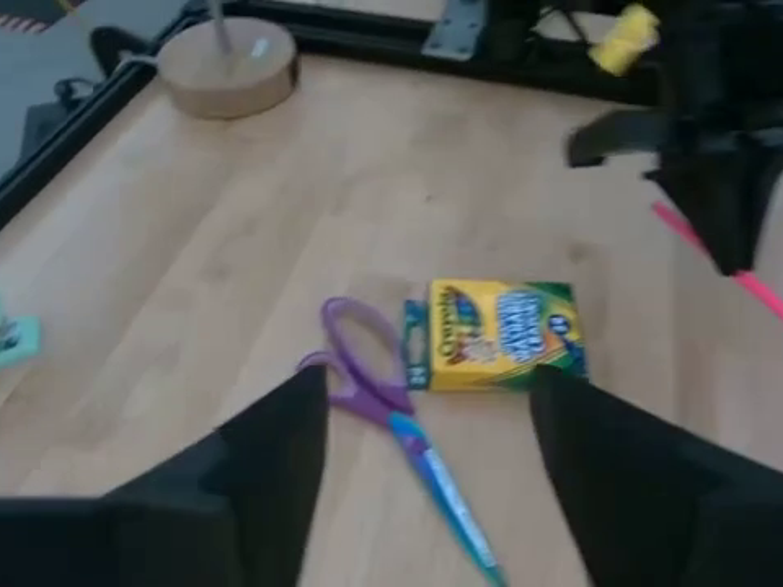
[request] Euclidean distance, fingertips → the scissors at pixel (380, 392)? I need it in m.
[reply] 0.230 metres
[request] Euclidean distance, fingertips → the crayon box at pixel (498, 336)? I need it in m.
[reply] 0.239 metres
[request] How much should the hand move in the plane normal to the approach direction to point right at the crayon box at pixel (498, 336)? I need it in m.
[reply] right: 0.062 metres and down: 0.084 metres
